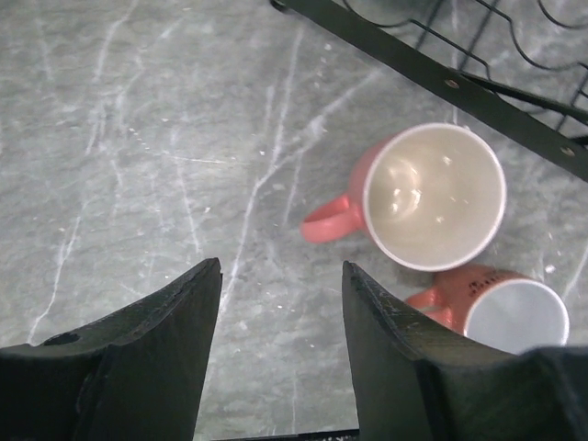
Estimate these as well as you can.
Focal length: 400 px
Find the depth of pixel 451,229.
A. 16.8 centimetres B. 7.1 centimetres C. 25.9 centimetres D. 10.9 centimetres
Answer: C
depth from camera for pixel 303,164
A. 31.6 centimetres B. 50.9 centimetres
Answer: A
Note to self: check how much farther pixel 564,39 is from the camera than pixel 436,148.
A. 3.6 centimetres B. 2.4 centimetres C. 5.5 centimetres
Answer: C
need distance pixel 451,229 to pixel 525,177
A. 18.5 centimetres B. 11.8 centimetres
Answer: B
